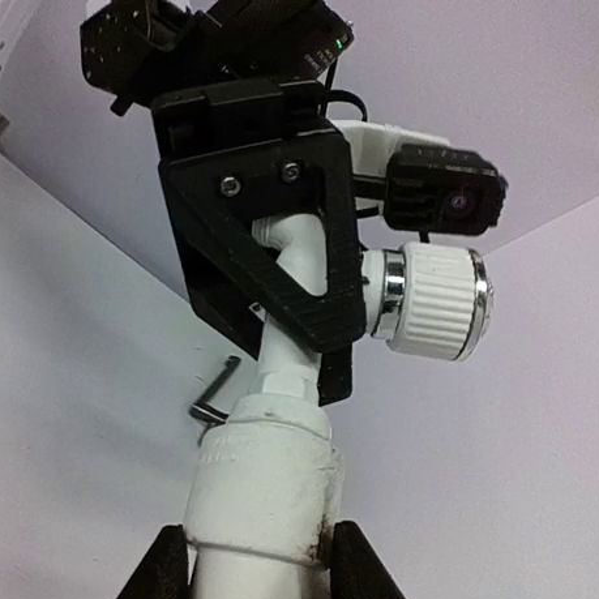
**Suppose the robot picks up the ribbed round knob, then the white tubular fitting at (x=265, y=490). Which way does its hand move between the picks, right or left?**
left

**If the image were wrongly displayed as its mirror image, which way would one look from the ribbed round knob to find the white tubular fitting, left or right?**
right

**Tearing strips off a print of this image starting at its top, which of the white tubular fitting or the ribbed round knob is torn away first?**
the ribbed round knob

